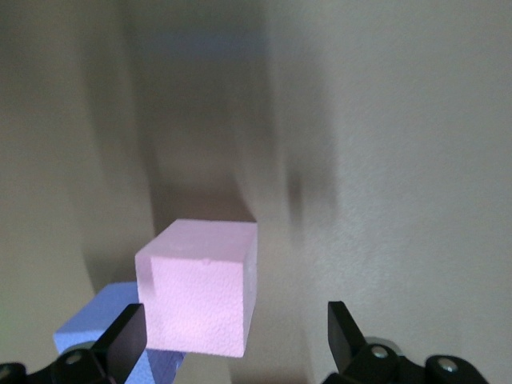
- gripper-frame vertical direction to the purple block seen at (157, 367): down
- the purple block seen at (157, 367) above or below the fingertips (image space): below
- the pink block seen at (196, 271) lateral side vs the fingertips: left
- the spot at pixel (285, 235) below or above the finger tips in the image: above
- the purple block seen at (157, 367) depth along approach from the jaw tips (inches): 0.7
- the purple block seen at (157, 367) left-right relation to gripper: left
